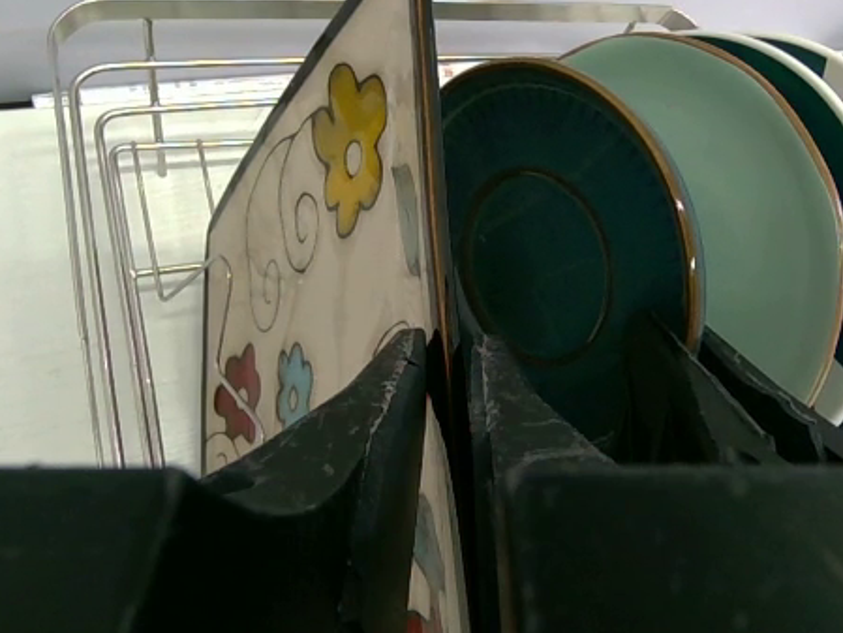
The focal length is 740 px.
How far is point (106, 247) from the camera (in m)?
0.35
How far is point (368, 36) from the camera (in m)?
0.18
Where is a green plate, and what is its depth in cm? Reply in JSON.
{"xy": [759, 183], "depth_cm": 27.4}
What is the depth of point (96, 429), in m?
0.32
